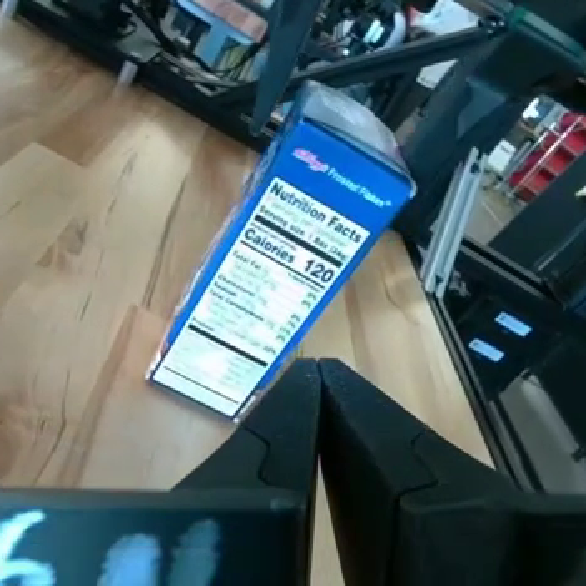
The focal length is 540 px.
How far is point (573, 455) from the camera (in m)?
2.425
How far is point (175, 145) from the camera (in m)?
0.426
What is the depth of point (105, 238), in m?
0.278
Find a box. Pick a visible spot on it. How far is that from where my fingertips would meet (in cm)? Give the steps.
Where the fingertips would meet: at (323, 385), depth ≈ 11.0 cm
Box: at (330, 187), depth ≈ 17.0 cm
Forward = object depth - fingertip depth = 17.0 - 11.0 = 6.0 cm
Right of the fingertips ≈ 0.8 cm
Down from the fingertips ≈ -5.2 cm
Distance = √(forward² + right² + down²) = √(6.0² + 0.8² + (-5.2)²) = 8.0 cm
